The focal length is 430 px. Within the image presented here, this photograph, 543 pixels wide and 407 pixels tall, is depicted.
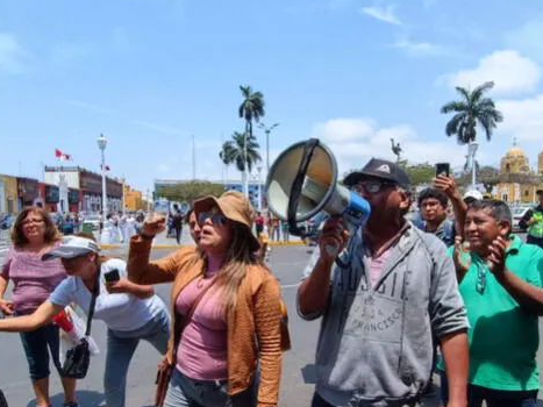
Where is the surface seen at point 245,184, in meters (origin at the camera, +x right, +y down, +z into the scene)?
(-2.27, -1.65, 38.00)

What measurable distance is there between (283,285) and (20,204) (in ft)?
174

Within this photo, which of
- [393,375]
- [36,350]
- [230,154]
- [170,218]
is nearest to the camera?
[393,375]

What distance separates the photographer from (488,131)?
39063 mm

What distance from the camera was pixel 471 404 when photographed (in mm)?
2380

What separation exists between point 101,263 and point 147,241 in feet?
2.56

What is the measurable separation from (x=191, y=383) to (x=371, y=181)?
132 centimetres

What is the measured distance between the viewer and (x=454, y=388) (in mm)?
1780

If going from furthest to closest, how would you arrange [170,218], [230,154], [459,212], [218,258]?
[230,154], [170,218], [459,212], [218,258]

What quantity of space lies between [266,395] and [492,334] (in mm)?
1303

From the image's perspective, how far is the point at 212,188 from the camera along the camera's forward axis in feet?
201

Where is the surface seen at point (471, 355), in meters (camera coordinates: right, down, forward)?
(1.12, 0.85, 2.36)

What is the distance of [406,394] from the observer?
177 cm

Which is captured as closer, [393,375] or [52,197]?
[393,375]

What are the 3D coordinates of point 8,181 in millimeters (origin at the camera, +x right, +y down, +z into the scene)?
(-30542, -2447, 49781)

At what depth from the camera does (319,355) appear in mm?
1942

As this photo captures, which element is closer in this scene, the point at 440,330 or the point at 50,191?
the point at 440,330

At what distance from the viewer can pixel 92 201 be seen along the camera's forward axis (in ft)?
259

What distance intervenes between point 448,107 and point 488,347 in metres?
41.3

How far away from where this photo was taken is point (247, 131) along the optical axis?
5459 cm

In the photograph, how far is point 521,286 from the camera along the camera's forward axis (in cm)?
220

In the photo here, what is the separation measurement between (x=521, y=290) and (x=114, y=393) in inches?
110

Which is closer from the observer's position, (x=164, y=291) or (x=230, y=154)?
(x=164, y=291)
